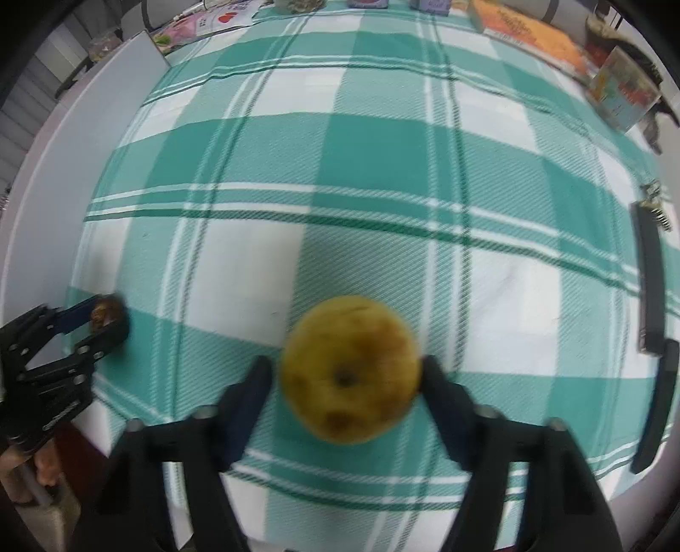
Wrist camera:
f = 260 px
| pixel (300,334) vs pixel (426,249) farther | pixel (426,249) |
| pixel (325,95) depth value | 174 mm |
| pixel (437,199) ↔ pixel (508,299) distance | 77 mm |
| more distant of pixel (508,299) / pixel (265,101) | pixel (265,101) |
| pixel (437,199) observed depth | 152 mm |
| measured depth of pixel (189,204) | 166 mm |
